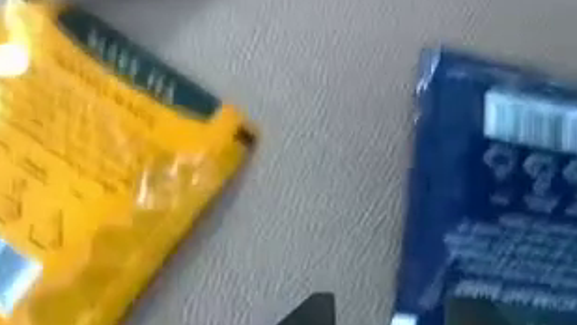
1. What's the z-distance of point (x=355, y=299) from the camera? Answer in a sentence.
It's 0.145 m away.
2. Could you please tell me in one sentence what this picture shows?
The picture shows a yellow packet and a dark blue packet lying apart on a light grey textured surface.
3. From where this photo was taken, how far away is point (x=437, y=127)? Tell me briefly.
About 0.152 m from the camera.
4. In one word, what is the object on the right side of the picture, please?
Packet
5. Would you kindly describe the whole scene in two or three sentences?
A shiny yellow packet with a dark green band lies at an angle on the left, and a dark blue packet with a barcode and pale printing lies on the right. Both rest on a light grey textured surface and are partly cut off by the picture's edges. The image is rather blurry, and dark shapes that look like gripper tips poke in at the bottom.
